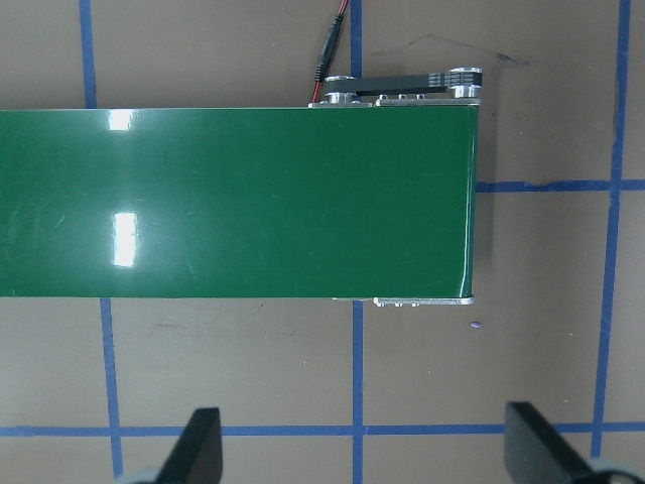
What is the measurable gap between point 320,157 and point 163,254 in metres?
0.150

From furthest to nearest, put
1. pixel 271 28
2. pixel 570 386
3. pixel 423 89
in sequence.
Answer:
pixel 570 386 → pixel 271 28 → pixel 423 89

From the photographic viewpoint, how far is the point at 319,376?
18.10 inches

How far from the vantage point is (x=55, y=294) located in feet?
1.272

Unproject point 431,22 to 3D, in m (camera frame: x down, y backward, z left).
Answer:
(-0.193, -0.410, -0.093)

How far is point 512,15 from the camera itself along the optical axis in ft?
1.341

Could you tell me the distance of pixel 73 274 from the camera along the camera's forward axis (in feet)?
1.262

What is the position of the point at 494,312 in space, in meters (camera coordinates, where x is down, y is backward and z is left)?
(0.068, -0.448, -0.161)

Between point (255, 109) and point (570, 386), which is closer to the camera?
point (255, 109)

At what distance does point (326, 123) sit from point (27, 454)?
17.79 inches

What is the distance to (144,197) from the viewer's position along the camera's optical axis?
0.374m

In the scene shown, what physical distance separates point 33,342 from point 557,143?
535 millimetres

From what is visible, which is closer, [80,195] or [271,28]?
[80,195]

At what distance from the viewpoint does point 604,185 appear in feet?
1.408

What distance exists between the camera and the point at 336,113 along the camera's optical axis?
35.9cm

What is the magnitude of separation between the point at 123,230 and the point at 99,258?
0.105 ft

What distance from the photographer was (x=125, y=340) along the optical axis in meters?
0.457

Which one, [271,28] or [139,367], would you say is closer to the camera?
[271,28]

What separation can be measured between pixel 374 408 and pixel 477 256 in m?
0.181

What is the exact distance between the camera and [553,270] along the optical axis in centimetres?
44.2

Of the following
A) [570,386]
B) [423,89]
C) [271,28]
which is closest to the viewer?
[423,89]

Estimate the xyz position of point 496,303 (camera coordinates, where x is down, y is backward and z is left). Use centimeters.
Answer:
(5.9, -44.7, -16.3)

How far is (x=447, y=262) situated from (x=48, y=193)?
325 mm
